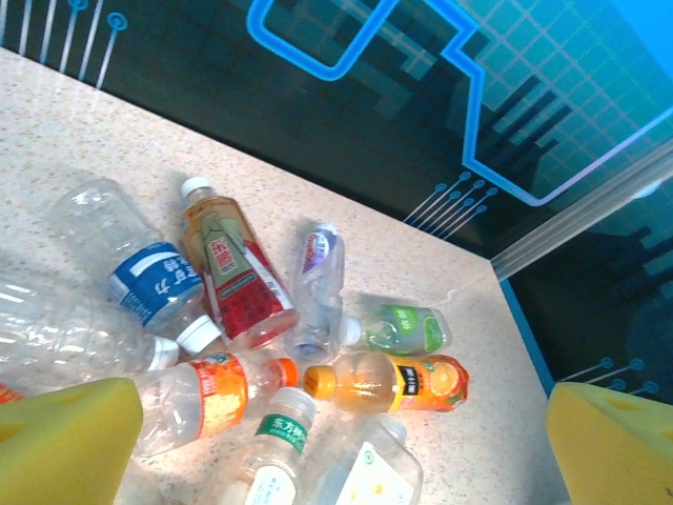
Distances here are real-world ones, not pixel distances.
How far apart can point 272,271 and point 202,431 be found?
0.14m

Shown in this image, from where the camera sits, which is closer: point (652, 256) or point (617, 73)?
point (617, 73)

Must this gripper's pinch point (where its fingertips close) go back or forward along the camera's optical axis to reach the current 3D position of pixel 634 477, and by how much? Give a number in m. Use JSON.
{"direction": "back", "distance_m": 0.026}

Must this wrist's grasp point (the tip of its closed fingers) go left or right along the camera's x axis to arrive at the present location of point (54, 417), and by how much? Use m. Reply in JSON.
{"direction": "left", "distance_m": 0.051}

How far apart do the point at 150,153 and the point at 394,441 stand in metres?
0.40

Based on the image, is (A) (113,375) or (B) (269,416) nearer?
(A) (113,375)

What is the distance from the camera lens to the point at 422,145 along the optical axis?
611mm

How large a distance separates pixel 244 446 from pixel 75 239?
209 mm

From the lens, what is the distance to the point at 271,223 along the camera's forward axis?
515 mm

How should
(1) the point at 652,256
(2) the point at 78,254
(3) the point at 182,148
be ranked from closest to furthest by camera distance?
1. (2) the point at 78,254
2. (3) the point at 182,148
3. (1) the point at 652,256

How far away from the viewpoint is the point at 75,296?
279 millimetres

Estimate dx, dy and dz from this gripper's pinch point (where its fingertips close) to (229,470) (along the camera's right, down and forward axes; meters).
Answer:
(-0.079, 0.126, 0.204)

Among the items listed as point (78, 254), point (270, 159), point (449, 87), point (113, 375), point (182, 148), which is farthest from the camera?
point (270, 159)

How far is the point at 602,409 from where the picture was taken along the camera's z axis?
7.5 cm

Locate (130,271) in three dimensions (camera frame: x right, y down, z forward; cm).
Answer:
(-15.5, 1.5, 30.6)

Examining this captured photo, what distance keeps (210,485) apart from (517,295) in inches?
28.40

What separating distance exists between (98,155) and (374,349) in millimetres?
352

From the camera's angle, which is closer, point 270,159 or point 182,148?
point 182,148

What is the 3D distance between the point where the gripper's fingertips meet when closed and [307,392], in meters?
0.30

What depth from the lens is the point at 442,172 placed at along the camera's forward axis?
0.66m

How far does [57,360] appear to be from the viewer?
250 mm

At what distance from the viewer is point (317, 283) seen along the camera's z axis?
433 millimetres

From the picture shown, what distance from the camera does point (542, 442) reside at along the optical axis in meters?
0.60

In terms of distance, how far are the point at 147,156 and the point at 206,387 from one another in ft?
0.95

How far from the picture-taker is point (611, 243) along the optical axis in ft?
2.37

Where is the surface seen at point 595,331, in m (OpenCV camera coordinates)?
(0.452, 0.139, 0.706)

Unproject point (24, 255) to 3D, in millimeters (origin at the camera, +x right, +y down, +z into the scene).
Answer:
(-247, 3, 321)
